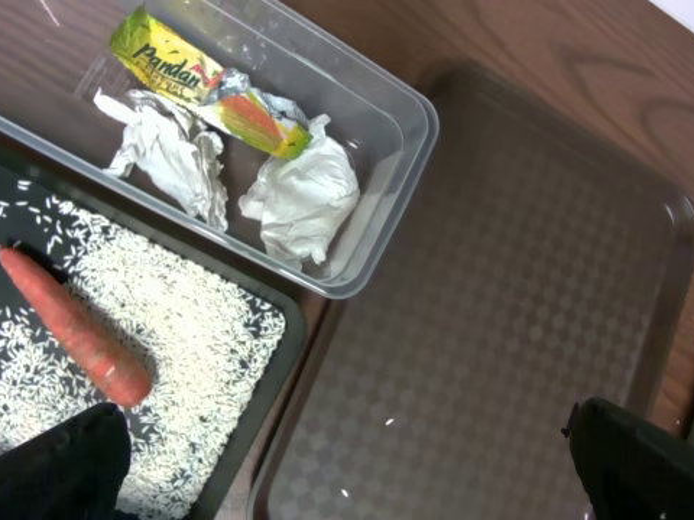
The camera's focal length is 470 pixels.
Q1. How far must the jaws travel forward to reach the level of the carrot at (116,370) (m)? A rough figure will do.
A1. Close to 0.16 meters.

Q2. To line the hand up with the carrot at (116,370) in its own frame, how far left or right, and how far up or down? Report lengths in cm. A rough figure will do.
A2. Go 14 centimeters left and 12 centimeters down.

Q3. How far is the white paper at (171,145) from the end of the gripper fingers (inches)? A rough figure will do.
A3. That's about 10 inches.

